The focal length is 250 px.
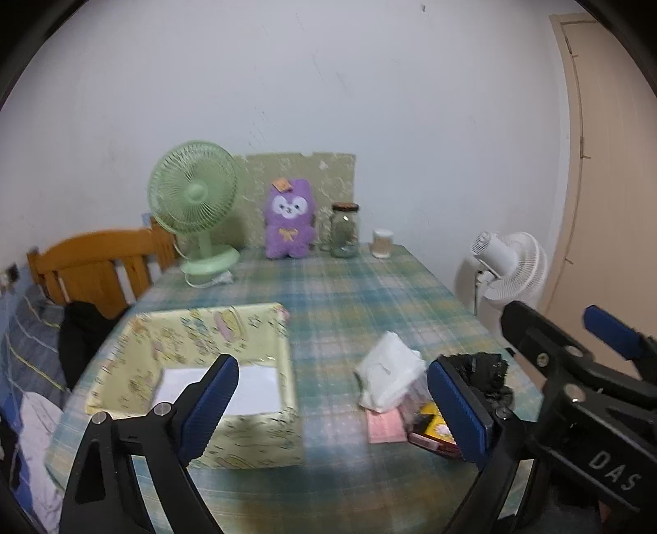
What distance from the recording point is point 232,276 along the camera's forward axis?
1.867ft

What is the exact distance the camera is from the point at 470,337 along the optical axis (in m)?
0.381

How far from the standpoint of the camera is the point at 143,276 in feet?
2.265

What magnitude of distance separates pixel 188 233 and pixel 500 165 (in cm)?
102.9

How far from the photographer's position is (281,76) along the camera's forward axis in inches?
20.13

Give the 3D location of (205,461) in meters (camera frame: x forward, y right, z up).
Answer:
(0.169, -0.114, -0.158)

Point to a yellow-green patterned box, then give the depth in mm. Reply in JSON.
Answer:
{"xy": [230, 329], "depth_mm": 280}

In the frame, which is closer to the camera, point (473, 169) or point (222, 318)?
point (222, 318)

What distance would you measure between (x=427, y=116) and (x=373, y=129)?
0.192 meters

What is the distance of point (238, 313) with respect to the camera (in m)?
0.276

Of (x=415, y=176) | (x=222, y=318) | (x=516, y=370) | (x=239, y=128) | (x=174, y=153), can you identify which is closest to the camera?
(x=222, y=318)

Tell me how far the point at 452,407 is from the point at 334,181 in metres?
0.703

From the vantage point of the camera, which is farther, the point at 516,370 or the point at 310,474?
the point at 516,370

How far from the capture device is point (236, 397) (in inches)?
10.40

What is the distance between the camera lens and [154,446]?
48mm

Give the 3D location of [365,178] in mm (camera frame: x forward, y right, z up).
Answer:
(695, 101, 322)

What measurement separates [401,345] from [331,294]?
0.819ft

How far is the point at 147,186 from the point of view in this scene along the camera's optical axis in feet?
1.920
